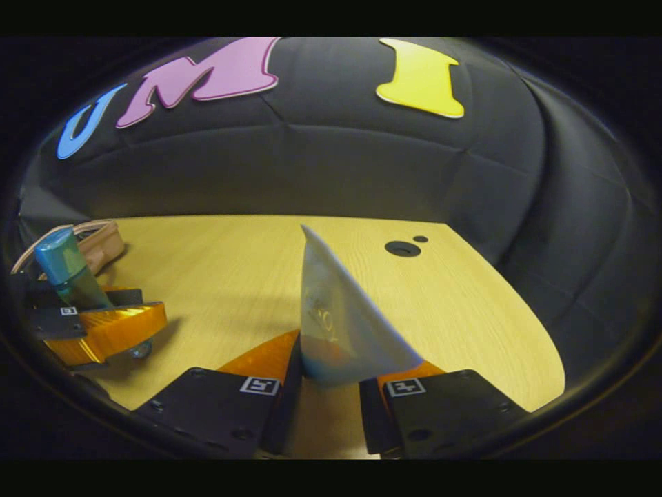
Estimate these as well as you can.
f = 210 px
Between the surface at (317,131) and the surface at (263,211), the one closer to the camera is the surface at (317,131).
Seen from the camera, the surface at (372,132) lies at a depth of 29.5 centimetres.
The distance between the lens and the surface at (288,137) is 30.1 centimetres.
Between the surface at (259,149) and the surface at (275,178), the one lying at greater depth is the surface at (275,178).
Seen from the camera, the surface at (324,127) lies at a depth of 28.9 centimetres.
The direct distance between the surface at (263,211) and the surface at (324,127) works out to 23.7 centimetres.
